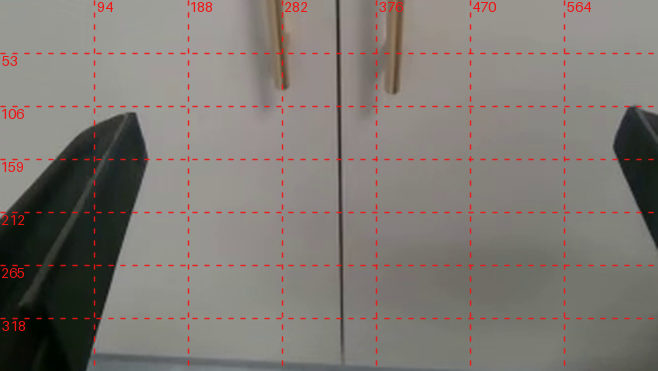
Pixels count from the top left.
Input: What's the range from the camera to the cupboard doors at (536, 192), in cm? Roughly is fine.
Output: 53 centimeters.
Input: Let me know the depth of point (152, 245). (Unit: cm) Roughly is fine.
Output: 62 centimeters.
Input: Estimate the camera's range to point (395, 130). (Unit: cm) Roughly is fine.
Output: 49 centimeters.
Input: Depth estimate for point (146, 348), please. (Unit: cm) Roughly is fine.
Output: 77 centimeters.
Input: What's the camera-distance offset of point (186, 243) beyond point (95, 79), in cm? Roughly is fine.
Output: 14 centimeters.
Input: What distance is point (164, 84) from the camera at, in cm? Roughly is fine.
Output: 48 centimeters.
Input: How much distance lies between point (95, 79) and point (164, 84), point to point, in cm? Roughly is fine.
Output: 5 centimeters.
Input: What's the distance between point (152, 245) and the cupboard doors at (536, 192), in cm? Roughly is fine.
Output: 36 centimeters.
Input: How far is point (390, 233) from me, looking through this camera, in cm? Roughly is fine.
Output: 58 centimeters.
